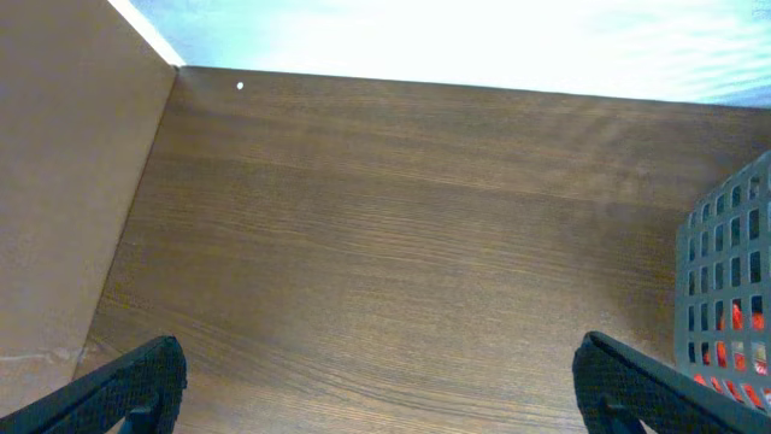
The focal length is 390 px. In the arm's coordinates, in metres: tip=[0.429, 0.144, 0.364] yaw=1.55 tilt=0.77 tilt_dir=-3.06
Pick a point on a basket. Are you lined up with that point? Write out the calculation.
Basket: pixel (729, 289)
Going straight down, the gripper lands at: (417, 347)
Offset right in the image ≈ 0.276 m
Offset up in the image ≈ 0.049 m
Image right, in the arm's axes = (cos(yaw), sin(yaw)) = (cos(1.55), sin(1.55)) = (0.021, 1.000)
Image up, in the arm's axes = (-sin(yaw), cos(yaw)) = (-1.000, 0.021)
Move = offset right × image right + offset up × image up = 0.276 × (0.021, 1.000) + 0.049 × (-1.000, 0.021) = (-0.043, 0.277) m
Goal = tip + move = (0.429, 0.144) + (-0.043, 0.277) = (0.386, 0.421) m
Length of the move = √((-0.043)² + 0.277²) = 0.280 m
Lined up (within 0.02 m)? 0.280 ≥ 0.02, so no
